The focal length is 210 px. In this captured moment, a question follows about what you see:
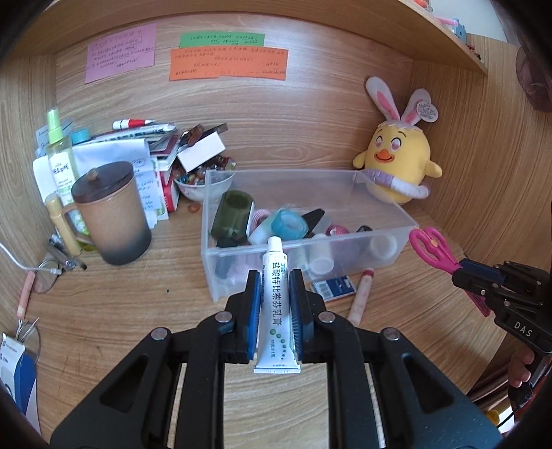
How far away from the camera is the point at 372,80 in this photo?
34.1cm

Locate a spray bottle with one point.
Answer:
(60,162)

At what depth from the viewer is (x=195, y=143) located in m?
0.28

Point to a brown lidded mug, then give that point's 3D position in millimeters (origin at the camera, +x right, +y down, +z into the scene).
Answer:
(110, 214), at (-185, -10, 185)

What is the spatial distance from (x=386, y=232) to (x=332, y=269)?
75 millimetres

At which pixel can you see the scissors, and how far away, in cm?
(431, 247), 16.9 cm

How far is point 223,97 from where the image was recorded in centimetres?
32.2

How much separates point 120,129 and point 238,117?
0.737 ft

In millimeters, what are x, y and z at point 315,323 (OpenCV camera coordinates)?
(15, 37, 72)

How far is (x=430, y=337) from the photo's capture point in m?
0.18

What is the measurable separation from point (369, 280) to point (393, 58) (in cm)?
48.5

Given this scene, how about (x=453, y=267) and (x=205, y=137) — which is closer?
(x=453, y=267)

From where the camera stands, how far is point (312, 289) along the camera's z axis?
0.23m

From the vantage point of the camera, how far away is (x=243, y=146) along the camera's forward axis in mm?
390

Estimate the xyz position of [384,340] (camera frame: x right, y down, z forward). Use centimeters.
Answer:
(3.8, 4.1, 5.9)

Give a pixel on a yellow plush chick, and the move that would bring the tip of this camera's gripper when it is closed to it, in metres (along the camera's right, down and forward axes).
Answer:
[398,162], offset (0.232, -0.149, 0.211)

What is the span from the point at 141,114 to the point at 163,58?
0.11 m

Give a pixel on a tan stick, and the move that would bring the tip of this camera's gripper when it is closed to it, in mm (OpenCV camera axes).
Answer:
(361, 298), offset (96, 49, 84)

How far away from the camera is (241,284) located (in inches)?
8.35

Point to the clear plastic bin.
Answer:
[386, 211]

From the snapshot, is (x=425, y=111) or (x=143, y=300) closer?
(x=143, y=300)

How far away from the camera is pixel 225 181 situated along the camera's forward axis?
1.001 ft

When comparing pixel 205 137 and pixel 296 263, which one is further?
pixel 205 137
